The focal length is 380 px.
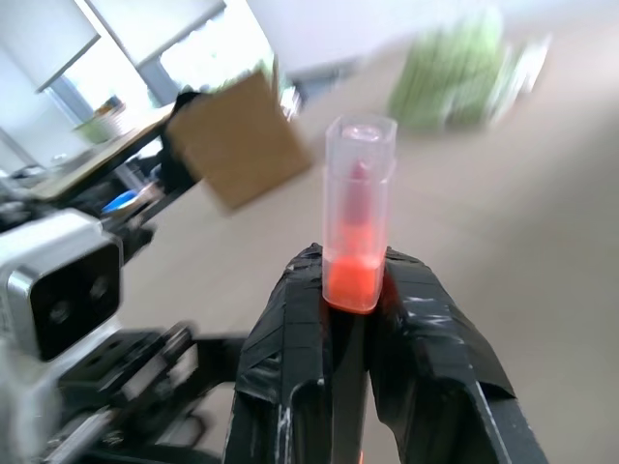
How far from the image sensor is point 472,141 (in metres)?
0.379

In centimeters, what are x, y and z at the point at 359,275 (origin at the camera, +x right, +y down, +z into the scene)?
(0.9, 0.8, 6.5)

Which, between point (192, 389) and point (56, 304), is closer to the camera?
point (56, 304)

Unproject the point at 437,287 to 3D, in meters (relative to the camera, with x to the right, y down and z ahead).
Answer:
(0.024, 0.010, 0.069)

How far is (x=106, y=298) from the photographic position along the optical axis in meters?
0.159

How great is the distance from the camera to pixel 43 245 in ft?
0.468

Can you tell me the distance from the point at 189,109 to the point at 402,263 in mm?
444

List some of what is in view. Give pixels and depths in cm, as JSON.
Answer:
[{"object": "orange pen", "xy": [360, 209], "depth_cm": 6.3}]

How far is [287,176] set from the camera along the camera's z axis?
0.493 metres

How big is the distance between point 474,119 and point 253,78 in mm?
244

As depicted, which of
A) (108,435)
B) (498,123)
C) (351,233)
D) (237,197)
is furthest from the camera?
(237,197)

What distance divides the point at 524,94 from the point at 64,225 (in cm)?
43.4

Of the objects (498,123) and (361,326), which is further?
(498,123)

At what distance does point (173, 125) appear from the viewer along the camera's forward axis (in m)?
0.473

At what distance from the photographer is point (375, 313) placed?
2.78 inches

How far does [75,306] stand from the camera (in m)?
0.147

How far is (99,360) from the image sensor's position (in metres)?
0.156
